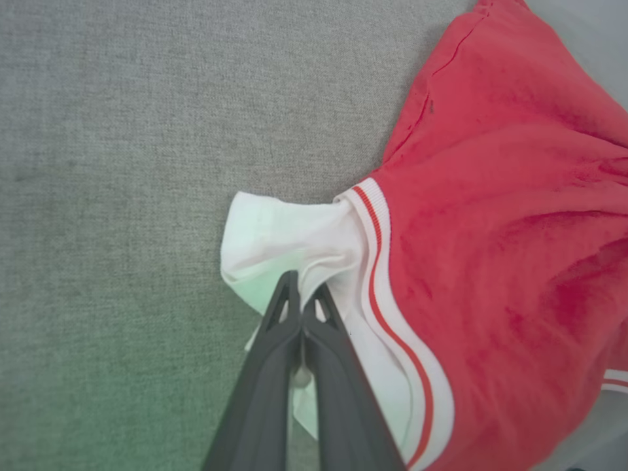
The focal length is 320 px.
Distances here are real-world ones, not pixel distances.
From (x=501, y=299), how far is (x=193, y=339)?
144 mm

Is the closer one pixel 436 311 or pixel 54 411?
pixel 54 411

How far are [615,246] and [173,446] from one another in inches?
10.86

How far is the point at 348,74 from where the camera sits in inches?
6.54

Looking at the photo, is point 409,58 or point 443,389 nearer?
point 443,389

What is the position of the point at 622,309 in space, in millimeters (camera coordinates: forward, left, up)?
(168, -164, -39)

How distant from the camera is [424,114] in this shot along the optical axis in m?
0.168

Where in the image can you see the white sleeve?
(282, 228)

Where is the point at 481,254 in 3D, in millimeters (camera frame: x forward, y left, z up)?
(162, -84, -9)

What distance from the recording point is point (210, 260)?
0.122 metres

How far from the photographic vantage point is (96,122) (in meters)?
0.118

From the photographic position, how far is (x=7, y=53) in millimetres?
114

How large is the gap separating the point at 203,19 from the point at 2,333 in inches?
5.94

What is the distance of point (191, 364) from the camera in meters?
0.113

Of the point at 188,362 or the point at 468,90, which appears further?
the point at 468,90

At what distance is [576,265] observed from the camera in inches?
7.53

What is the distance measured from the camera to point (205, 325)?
4.60 inches

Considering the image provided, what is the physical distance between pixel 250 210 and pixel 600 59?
0.370 m
